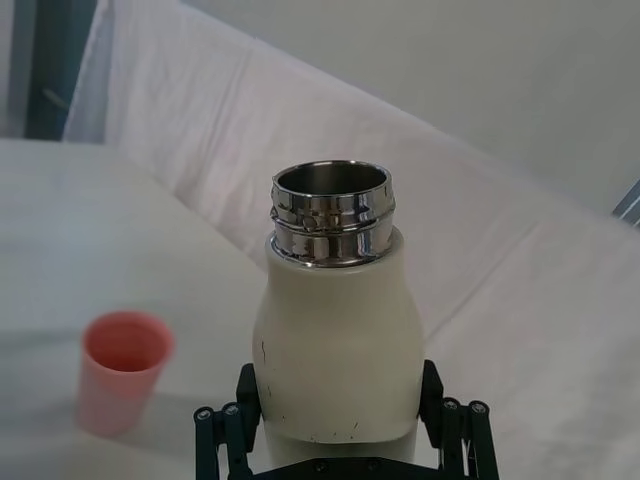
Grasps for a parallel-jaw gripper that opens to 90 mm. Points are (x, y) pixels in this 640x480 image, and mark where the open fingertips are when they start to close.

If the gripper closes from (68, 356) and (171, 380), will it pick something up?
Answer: Yes

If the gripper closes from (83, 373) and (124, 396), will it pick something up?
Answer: No

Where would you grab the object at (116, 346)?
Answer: [[61, 358], [178, 373]]

